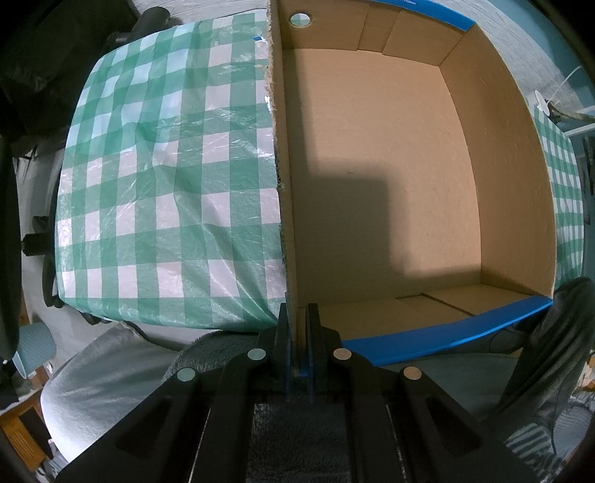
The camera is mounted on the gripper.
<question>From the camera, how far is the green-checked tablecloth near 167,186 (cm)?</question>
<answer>20.6cm</answer>
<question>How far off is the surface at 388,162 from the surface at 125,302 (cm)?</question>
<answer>32.1cm</answer>
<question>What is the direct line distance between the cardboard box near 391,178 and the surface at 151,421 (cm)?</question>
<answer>24.3cm</answer>
